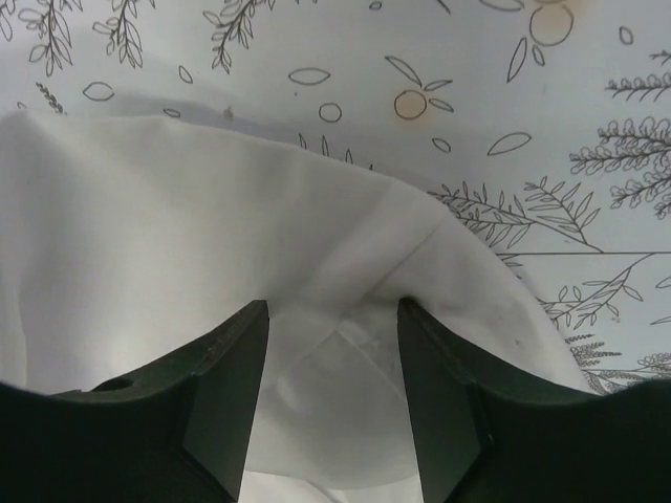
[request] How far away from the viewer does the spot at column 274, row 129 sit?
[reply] Approximately 0.122 metres
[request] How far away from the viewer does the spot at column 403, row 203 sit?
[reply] Approximately 0.126 metres
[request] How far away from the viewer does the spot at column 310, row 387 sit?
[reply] Approximately 0.165 metres
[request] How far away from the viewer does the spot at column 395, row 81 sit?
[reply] Approximately 0.109 metres
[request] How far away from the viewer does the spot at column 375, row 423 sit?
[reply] Approximately 0.167 metres
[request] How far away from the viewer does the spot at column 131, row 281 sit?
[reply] Approximately 0.158 metres
